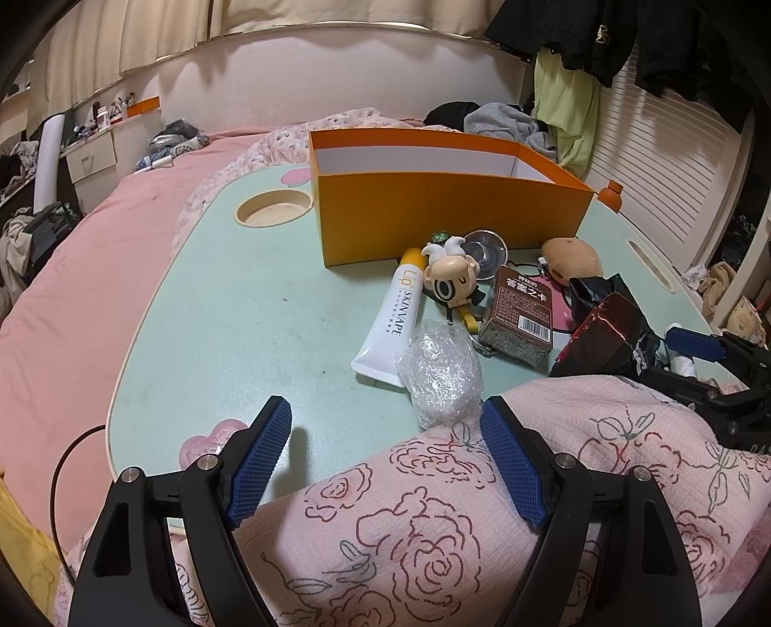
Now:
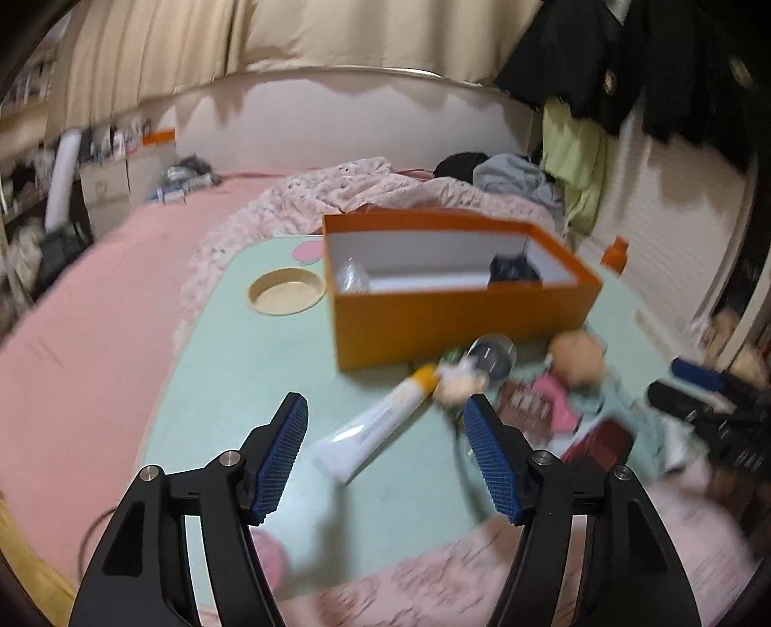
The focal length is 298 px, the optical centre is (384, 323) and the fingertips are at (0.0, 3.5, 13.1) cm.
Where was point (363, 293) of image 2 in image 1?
[347, 174]
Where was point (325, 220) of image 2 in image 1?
[312, 138]
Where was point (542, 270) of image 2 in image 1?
[532, 178]
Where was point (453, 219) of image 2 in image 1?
[440, 134]
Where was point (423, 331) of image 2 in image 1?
[410, 218]
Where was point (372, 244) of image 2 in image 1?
[359, 155]
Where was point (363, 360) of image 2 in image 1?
[350, 252]
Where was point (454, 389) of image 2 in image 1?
[442, 265]
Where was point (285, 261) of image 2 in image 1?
[274, 186]
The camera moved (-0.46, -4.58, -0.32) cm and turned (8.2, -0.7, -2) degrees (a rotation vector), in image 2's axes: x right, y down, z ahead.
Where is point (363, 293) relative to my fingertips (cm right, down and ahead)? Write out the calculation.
Same point in image 1: (347, 174)
Lens distortion: too large to triangulate
Estimated depth ≈ 16.3 cm
Right of the camera = (x - centre x) × depth / focal length = (363 - 384) × 16.3 / 298 = -1.1 cm
Down from the camera = (y - centre y) × depth / focal length = (293 - 323) × 16.3 / 298 = -1.6 cm
From the fingertips = (right, down, depth) - fingertips = (-1.1, -1.6, 16.3) - (0.0, 3.5, 13.1) = (-1.1, -5.1, 3.2) cm
Between the fingers? no
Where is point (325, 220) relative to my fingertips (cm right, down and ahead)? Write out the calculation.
Same point in image 1: (312, 138)
Lens distortion: too large to triangulate
Estimated depth ≈ 25.2 cm
Right of the camera ≈ -5.3 cm
Down from the camera ≈ -9.3 cm
From the fingertips = (right, down, depth) - fingertips = (-5.3, -9.3, 25.2) - (0.0, 3.5, 13.1) = (-5.3, -12.8, 12.1) cm
Between the fingers? no
